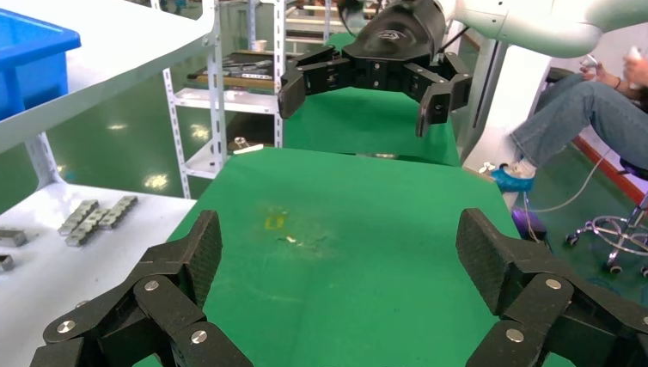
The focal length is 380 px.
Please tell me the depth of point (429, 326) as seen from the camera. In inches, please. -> 19.1 inches
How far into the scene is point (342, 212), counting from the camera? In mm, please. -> 687 millimetres
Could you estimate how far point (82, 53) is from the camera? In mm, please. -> 497 millimetres
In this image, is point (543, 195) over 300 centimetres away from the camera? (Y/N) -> N
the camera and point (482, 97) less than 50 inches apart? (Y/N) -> N
